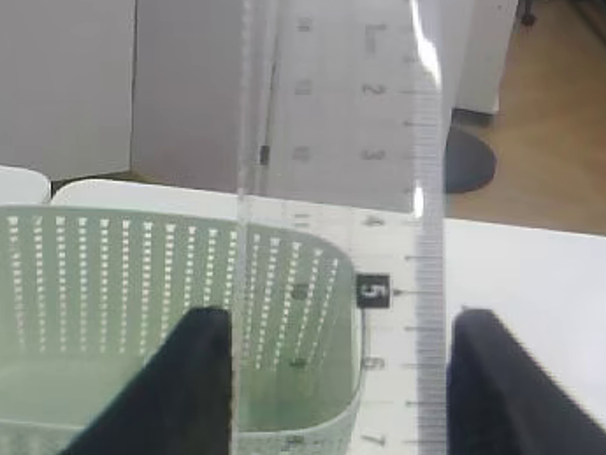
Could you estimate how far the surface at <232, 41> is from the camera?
1.68 m

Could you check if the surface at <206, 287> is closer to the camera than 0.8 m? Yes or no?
Yes

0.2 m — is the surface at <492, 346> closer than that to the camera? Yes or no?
Yes

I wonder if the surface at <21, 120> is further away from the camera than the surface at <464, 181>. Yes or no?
No

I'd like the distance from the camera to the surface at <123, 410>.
0.09 m

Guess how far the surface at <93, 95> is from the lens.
1.90 m

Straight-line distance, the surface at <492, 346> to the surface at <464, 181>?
2.38 m

